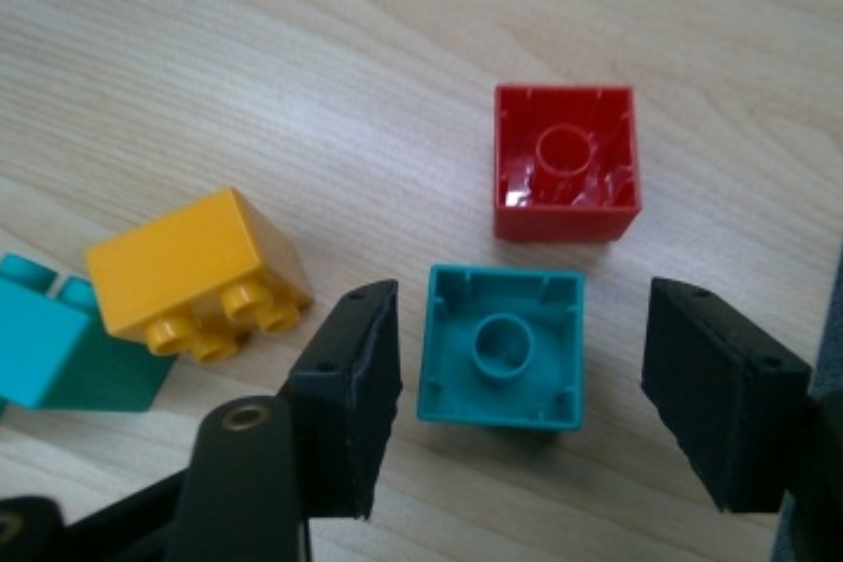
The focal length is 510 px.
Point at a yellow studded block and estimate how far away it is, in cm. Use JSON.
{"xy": [195, 272], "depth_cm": 9.7}
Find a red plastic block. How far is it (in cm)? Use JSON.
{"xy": [567, 162], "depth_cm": 12.3}
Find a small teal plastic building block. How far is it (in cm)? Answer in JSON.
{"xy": [504, 345], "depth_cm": 11.1}
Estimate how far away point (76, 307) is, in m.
0.096
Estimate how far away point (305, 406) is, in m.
0.065
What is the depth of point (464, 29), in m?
0.148
